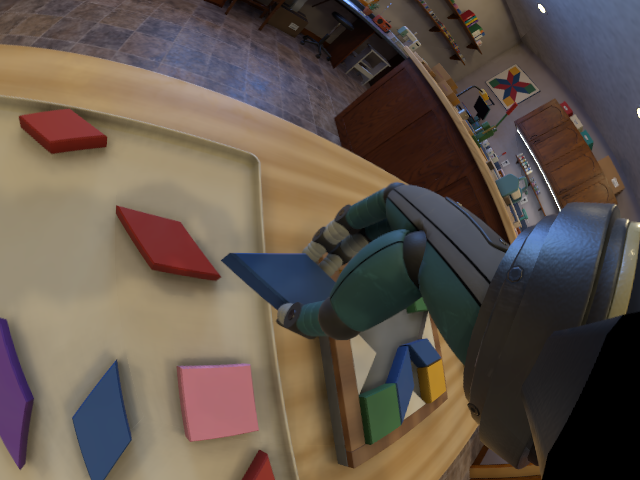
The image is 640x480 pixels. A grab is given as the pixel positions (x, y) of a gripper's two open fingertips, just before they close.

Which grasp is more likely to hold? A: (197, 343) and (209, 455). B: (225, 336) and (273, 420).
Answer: A

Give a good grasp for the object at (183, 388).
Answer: [[163, 402], [260, 394]]

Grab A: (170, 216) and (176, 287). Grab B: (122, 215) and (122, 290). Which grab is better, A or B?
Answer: A

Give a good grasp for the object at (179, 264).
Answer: [[159, 287], [170, 213]]

